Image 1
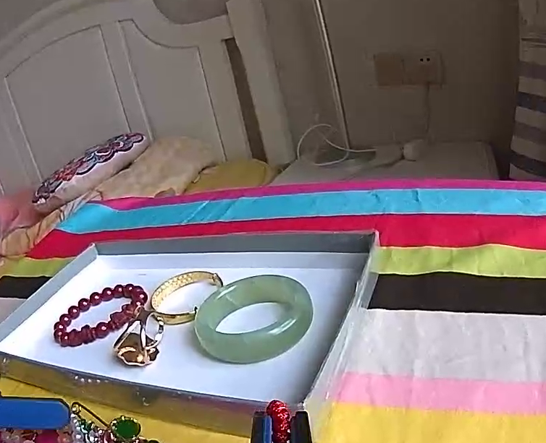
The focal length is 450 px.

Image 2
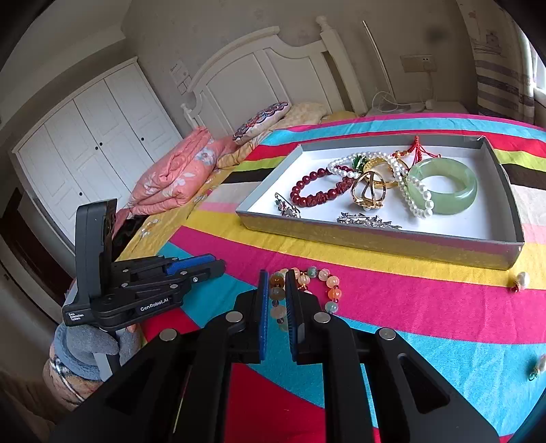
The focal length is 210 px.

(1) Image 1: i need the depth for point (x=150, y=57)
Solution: 125.1 cm
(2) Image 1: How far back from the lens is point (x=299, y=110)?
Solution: 120.9 cm
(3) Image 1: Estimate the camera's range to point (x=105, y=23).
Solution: 123.8 cm
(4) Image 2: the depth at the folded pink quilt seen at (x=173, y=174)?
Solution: 100.2 cm
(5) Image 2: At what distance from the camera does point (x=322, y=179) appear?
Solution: 27.1 cm
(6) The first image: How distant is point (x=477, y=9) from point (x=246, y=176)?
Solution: 72.9 cm
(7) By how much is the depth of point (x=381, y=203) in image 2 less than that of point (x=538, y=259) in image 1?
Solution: 11.3 cm
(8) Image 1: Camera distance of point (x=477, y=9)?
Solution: 91.7 cm
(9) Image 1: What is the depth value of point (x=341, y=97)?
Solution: 109.1 cm
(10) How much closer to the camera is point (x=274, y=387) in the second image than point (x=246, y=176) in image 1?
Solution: 103.1 cm
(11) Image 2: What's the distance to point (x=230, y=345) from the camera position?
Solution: 6.5 cm
